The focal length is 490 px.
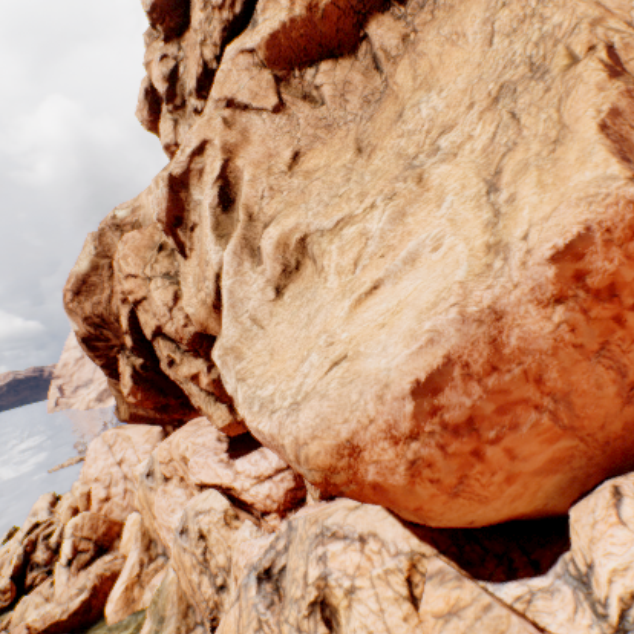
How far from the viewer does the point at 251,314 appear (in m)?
10.7

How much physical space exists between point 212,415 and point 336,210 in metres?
8.98

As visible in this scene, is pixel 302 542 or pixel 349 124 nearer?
pixel 302 542

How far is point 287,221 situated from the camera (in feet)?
37.5

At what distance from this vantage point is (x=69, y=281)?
30265 millimetres

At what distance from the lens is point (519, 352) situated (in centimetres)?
832

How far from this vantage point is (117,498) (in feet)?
140

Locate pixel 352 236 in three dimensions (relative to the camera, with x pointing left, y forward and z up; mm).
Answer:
(-755, 10355, 1744)

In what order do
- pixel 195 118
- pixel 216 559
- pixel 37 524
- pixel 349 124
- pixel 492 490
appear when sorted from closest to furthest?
pixel 492 490 < pixel 349 124 < pixel 195 118 < pixel 216 559 < pixel 37 524

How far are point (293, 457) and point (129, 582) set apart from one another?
32651mm

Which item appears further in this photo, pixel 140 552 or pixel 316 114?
pixel 140 552

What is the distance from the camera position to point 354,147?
41.8 feet

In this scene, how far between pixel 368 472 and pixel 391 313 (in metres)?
2.72

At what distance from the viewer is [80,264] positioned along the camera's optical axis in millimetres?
29729

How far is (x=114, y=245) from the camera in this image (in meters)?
28.1

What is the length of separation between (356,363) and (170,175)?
861 centimetres

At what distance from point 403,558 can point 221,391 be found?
7961 millimetres

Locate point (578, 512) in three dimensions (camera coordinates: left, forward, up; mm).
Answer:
(-4490, 8926, -3323)

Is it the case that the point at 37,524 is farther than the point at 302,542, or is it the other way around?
the point at 37,524

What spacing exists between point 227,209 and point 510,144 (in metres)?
7.12

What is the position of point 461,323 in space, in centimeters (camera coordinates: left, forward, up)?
(-236, 817, -8)

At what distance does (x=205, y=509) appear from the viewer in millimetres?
24500

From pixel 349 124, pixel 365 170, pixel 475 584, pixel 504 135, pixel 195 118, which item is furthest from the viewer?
pixel 195 118
